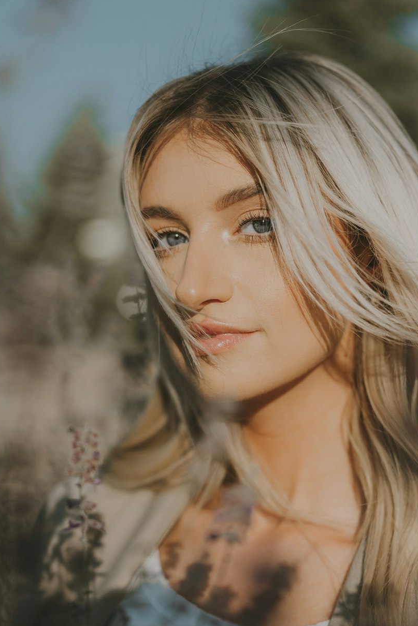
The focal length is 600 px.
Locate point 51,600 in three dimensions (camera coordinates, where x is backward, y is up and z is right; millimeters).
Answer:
(-2084, -985, -539)

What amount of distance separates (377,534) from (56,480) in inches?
61.9

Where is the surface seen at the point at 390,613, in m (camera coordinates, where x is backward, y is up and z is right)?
(-1.58, -0.78, 0.47)

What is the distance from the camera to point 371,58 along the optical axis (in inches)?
251

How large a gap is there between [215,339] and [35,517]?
133cm

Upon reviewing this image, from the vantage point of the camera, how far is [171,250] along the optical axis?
198 centimetres

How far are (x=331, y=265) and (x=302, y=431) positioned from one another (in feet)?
2.12

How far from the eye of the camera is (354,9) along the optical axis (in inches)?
278

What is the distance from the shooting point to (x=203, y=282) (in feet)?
5.74

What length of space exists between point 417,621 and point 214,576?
0.69m

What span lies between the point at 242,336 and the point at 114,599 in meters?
1.03

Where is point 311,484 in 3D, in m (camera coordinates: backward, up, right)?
(-2.08, -0.59, 0.35)

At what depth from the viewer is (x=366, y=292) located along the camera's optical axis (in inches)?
70.2

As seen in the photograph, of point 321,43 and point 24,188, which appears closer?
point 24,188

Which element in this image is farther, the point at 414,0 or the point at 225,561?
the point at 414,0

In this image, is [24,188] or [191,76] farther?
[24,188]

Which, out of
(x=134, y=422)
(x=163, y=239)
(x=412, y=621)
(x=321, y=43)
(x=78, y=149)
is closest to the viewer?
(x=412, y=621)

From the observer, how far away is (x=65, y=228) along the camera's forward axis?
424 cm

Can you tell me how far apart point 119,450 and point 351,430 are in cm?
107

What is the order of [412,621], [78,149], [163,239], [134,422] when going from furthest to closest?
[78,149] > [134,422] > [163,239] > [412,621]

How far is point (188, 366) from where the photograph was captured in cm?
193

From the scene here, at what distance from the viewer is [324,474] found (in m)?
2.06

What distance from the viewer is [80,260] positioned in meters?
5.18
